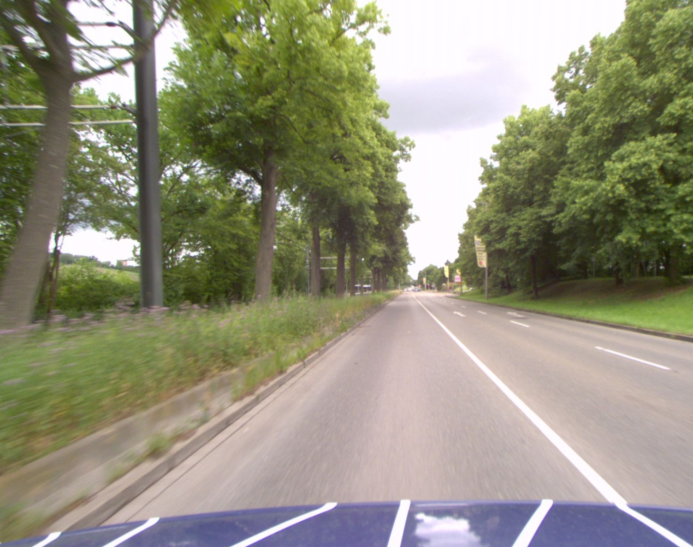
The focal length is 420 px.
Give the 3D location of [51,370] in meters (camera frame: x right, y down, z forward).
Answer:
(-2.84, 0.97, 4.57)

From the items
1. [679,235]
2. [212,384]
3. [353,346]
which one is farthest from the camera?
[679,235]

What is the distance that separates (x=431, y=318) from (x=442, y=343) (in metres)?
9.89

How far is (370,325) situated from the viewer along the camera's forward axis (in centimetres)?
1936

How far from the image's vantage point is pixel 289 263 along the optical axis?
63.2m

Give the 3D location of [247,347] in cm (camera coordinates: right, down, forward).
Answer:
(-157, 124, 726)

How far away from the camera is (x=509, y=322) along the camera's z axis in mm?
18790

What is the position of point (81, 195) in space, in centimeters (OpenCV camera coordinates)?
(-1451, -430, 2628)

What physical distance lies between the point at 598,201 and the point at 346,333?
1358 centimetres

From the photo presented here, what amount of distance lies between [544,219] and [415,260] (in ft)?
104

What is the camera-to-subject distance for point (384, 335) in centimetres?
1518

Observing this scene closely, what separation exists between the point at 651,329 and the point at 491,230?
24.4 m

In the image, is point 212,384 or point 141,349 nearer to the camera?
point 141,349

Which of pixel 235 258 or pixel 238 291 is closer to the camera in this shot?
pixel 235 258

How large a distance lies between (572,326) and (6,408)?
18.0m

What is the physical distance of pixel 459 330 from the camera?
15454 millimetres

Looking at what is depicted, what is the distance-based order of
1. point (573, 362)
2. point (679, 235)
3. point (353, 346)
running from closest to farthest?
point (573, 362), point (353, 346), point (679, 235)

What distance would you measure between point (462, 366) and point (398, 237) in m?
24.6

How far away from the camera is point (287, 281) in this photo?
63533mm

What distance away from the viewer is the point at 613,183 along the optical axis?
675 inches

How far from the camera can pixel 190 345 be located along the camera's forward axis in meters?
5.81

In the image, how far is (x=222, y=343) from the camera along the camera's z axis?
6.76 metres

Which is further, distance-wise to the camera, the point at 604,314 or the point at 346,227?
the point at 346,227
